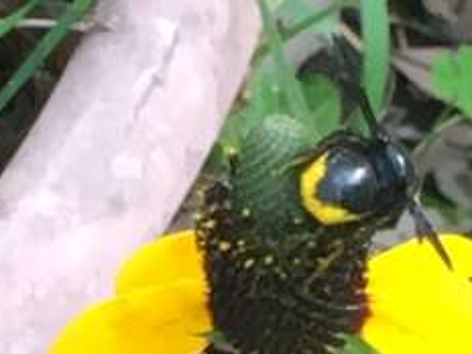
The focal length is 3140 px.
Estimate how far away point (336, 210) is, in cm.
29.7
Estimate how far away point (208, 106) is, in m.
0.375
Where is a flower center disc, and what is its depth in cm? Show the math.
Location: (281, 283)
Opposite edges: (198, 224), (352, 332)
Size in the image = sqrt((352 - 198)^2 + (332 - 224)^2) = 188 px
True size ≈ 1.9 cm
Distance from the camera = focal length * true size / size in the image = 3140 * 1.9 / 188 = 31.7 cm
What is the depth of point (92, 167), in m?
0.362
